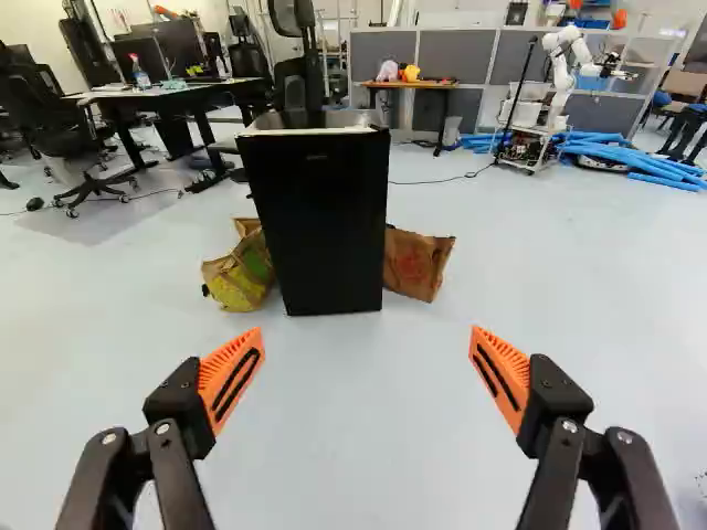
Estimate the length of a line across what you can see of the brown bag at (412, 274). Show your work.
Real size: about 32.4 cm
Opposite edges: (408, 296), (420, 235)
Apparent size = sqrt((420 - 408)^2 + (296 - 235)^2) = 62 px
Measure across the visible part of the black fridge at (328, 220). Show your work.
Real size: about 45.2 cm
Opposite edges: (261, 225), (386, 217)
Apparent size = sqrt((386 - 261)^2 + (225 - 217)^2) = 125 px
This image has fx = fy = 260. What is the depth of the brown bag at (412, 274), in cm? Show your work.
Distance from the camera = focal length * real size / apparent size = 260 * 32.4 / 62 = 135.9 cm
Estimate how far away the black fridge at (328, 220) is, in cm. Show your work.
Distance from the camera = focal length * real size / apparent size = 260 * 45.2 / 125 = 94.0 cm
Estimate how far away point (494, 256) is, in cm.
162.3
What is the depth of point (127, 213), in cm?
212.6
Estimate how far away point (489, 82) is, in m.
2.953
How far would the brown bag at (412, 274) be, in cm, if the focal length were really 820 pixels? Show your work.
Distance from the camera = focal length * real size / apparent size = 820 * 32.4 / 62 = 428.5 cm
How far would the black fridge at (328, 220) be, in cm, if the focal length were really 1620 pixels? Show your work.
Distance from the camera = focal length * real size / apparent size = 1620 * 45.2 / 125 = 585.8 cm
